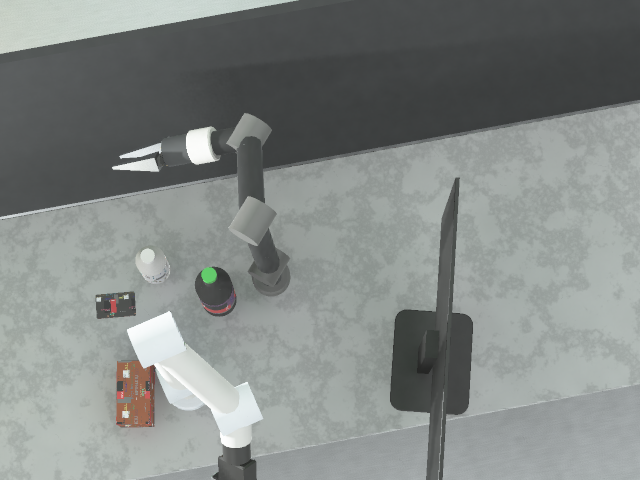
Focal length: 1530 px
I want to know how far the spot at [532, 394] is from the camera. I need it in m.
It's 3.29 meters away.
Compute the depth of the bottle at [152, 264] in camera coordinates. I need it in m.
Around 3.21 meters.
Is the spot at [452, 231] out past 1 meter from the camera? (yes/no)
yes
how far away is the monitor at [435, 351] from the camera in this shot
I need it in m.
The camera is 3.03 meters from the monitor at [435, 351].
